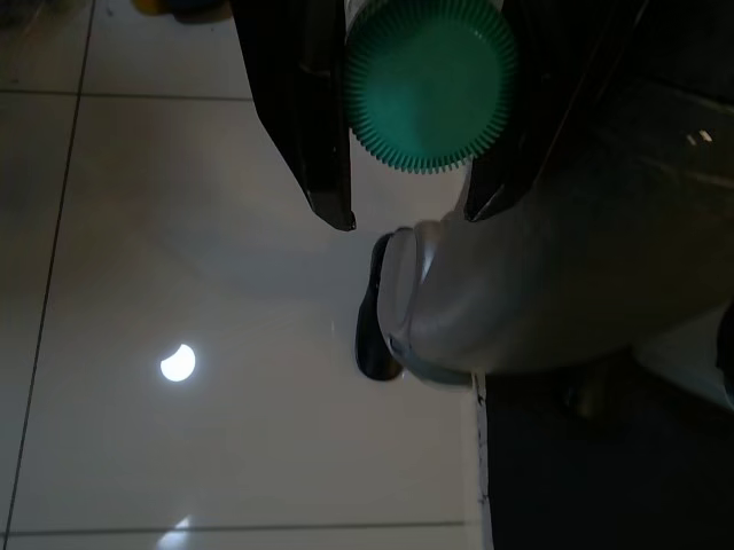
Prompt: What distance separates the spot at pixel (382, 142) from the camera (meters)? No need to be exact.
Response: 0.08 meters

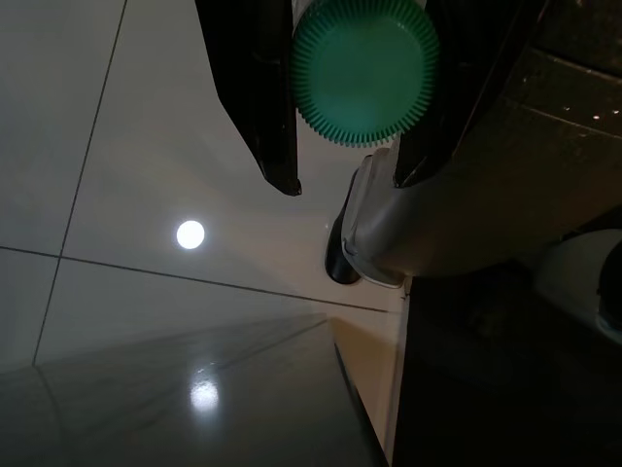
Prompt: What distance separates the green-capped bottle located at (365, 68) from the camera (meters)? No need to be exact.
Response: 0.07 meters

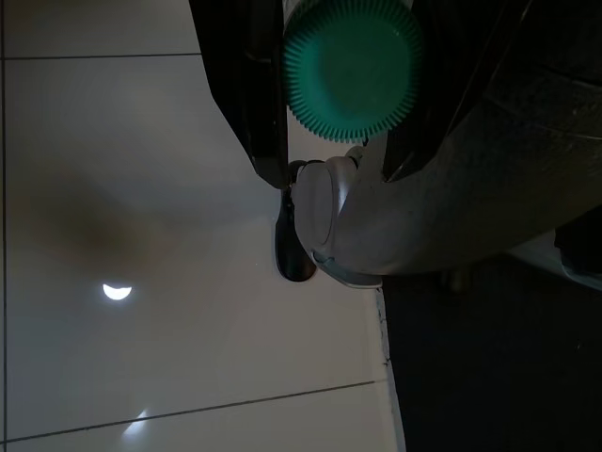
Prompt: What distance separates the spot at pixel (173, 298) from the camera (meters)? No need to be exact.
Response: 0.53 meters

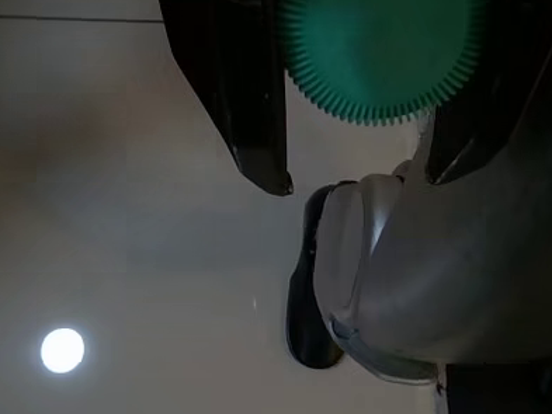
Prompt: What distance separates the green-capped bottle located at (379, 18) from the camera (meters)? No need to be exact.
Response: 0.07 meters

